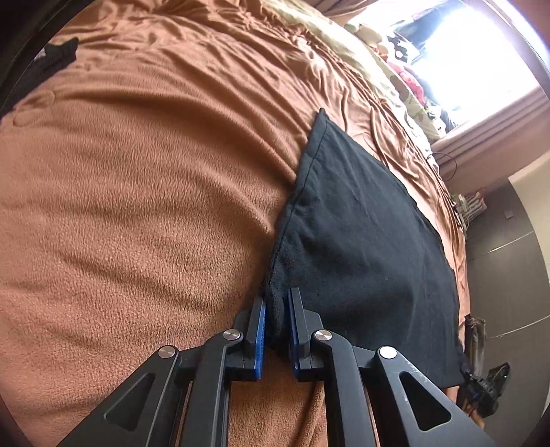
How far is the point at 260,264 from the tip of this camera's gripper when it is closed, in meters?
0.02

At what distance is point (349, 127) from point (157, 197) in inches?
14.46

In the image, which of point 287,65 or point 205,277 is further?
point 287,65

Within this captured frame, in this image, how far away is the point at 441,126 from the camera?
1153mm

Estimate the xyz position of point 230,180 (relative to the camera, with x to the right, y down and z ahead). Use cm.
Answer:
(-3.2, -4.1, 14.1)

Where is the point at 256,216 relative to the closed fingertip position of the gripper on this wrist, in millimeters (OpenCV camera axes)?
(-13, -50, 8)

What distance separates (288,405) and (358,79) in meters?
0.82

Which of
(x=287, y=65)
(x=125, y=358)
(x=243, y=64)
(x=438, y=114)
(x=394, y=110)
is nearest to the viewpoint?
(x=125, y=358)

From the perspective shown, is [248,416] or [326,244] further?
[326,244]

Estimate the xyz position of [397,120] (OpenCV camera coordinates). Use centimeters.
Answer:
(42.3, -41.5, 56.7)

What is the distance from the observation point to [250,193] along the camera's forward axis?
0.15m

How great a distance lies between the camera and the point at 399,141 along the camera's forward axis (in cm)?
46.6

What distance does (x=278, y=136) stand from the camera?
18.9cm

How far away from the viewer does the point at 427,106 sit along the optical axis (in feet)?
3.49

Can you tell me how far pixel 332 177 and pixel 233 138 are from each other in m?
0.11

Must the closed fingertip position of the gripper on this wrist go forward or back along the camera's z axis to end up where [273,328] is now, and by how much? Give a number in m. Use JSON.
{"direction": "back", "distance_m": 0.021}

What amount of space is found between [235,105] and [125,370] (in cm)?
22.1

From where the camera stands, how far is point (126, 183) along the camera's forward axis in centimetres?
10.0

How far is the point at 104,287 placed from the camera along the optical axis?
7.8 cm

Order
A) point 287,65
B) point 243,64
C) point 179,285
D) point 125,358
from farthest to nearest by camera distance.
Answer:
1. point 287,65
2. point 243,64
3. point 179,285
4. point 125,358

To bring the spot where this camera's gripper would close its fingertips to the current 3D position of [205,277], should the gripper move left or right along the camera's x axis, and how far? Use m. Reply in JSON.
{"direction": "left", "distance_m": 0.039}

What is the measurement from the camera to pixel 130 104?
111 mm

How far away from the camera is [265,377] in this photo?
105mm

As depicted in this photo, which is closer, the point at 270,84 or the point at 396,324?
the point at 396,324

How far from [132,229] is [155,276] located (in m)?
0.03

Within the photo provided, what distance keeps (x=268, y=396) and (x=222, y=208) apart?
120mm

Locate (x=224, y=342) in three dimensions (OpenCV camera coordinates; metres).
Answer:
(-0.020, 0.040, 0.074)
